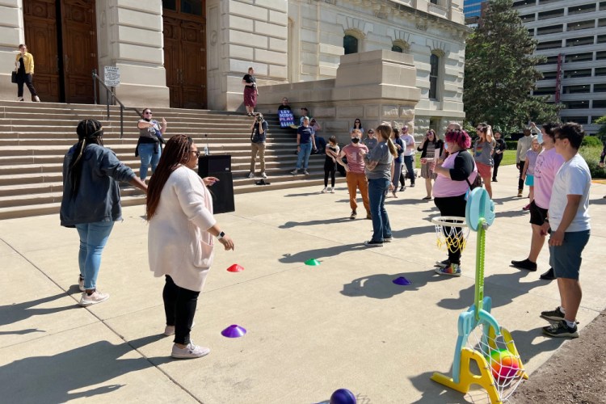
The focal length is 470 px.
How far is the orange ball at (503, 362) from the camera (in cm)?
332.6
